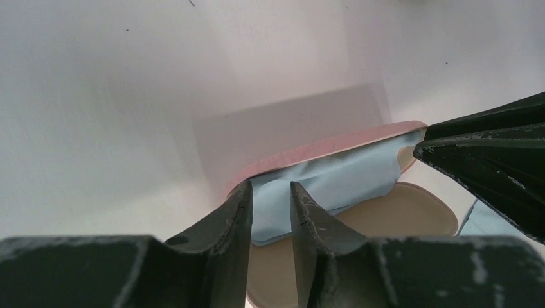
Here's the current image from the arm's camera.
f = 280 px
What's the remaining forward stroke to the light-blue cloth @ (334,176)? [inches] About 1 in.
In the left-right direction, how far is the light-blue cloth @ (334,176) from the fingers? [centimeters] Just about 4 cm to the right.
